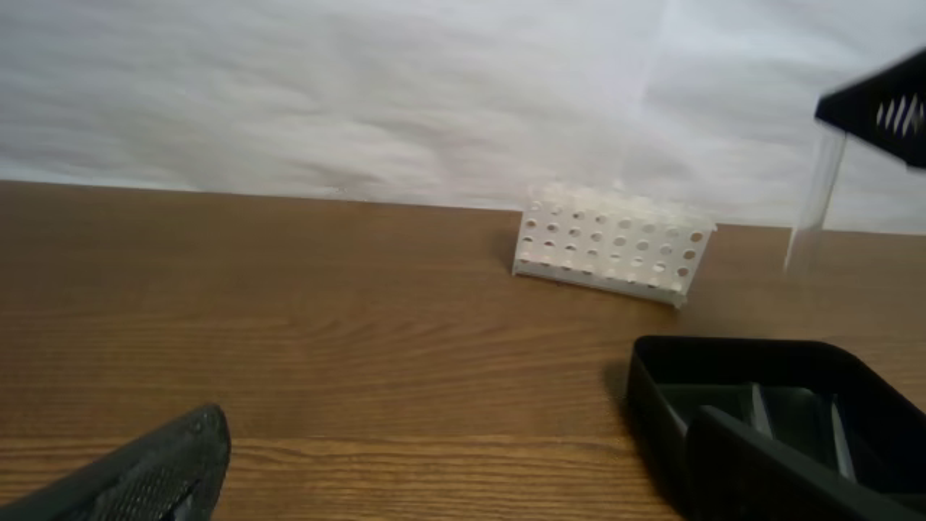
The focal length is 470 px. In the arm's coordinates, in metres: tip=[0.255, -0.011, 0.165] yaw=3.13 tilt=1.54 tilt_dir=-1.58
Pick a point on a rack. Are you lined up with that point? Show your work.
Rack: pixel (614, 248)
Where the gripper would land if lowered vertically: below the image
Gap right in the image ≈ 0.157 m
Gap up in the image ≈ 0.379 m
Image right, in the arm's axes = (cos(yaw), sin(yaw)) = (cos(3.13), sin(3.13)) = (-1.000, 0.012)
Image up, in the arm's axes = (-sin(yaw), cos(yaw)) = (-0.012, -1.000)
Move = gap right · image right + gap up · image up = 0.157 · (-1.000, 0.012) + 0.379 · (-0.012, -1.000) = (-0.162, -0.377) m
Target = tip + move = (0.255, -0.011) + (-0.162, -0.377) = (0.093, -0.388) m
Length of the move = √((-0.162)² + (-0.377)²) = 0.410 m
Lined up (within 0.02 m)? 0.410 ≥ 0.02, so no
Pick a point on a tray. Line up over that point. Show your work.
Tray: pixel (767, 413)
Where the gripper would land if lowered vertically: below the image
Gap right in the image ≈ 0.245 m
Gap up in the image ≈ 0.205 m
Image right, in the arm's axes = (cos(yaw), sin(yaw)) = (cos(3.13), sin(3.13)) = (-1.000, 0.012)
Image up, in the arm's axes = (-sin(yaw), cos(yaw)) = (-0.012, -1.000)
Move = gap right · image right + gap up · image up = 0.245 · (-1.000, 0.012) + 0.205 · (-0.012, -1.000) = (-0.247, -0.202) m
Target = tip + move = (0.255, -0.011) + (-0.247, -0.202) = (0.008, -0.213) m
Length of the move = √((-0.247)² + (-0.202)²) = 0.319 m
Lined up before the move (within 0.02 m)? 0.319 ≥ 0.02, so no
